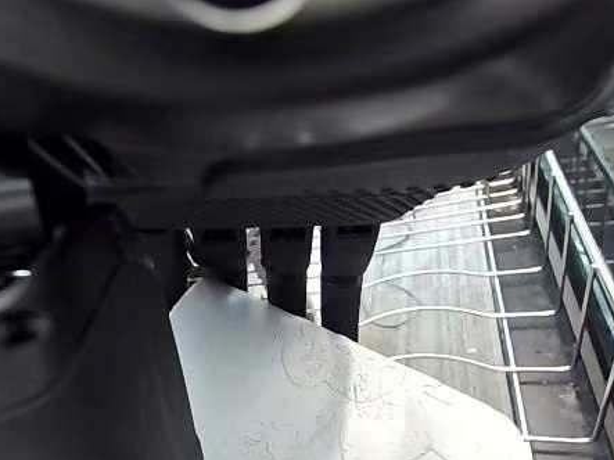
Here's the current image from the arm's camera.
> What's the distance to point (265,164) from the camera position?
61 mm
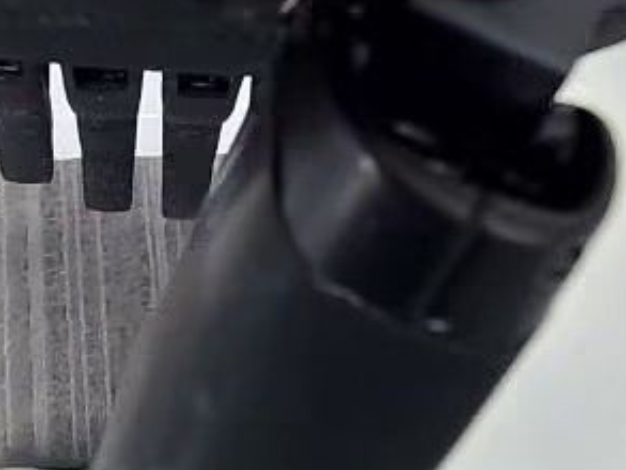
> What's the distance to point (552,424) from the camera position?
335 mm
